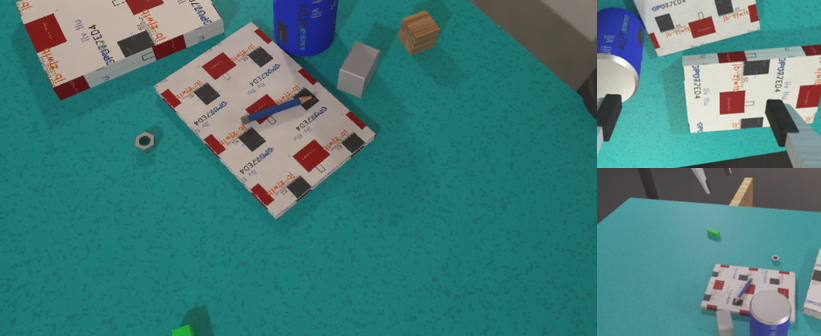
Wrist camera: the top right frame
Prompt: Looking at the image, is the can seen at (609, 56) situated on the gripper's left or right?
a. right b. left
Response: b

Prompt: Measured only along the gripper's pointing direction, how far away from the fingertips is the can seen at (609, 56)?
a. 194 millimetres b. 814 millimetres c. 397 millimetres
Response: a

